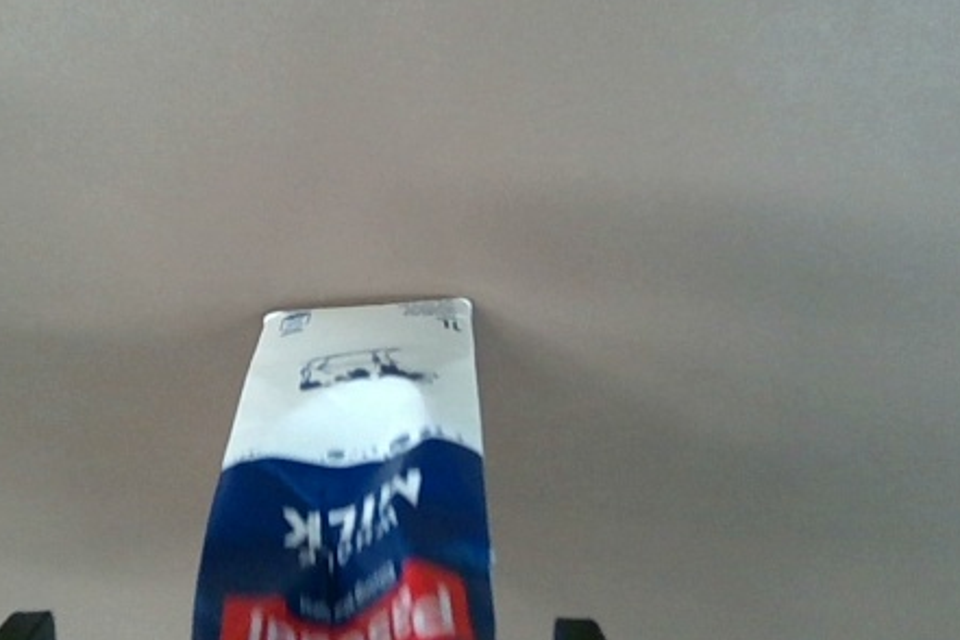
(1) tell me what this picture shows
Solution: it shows an upside-down-looking carton of whole milk against a plain, dull beige-grey surface, with the dark tips of what's likely a gripper at the bottom.
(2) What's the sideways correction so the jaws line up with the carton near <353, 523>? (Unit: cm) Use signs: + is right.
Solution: 0.8
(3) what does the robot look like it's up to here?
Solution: probably reaching for a milk carton
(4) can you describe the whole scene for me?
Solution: a whole milk carton in white, dark blue and red appears upside down against a plain greyish-beige surface. its printing includes a drawing of a cow, and there's a bright glare on the white part. two dark tips, likely the gripper's fingers, poke in at the bottom edge.
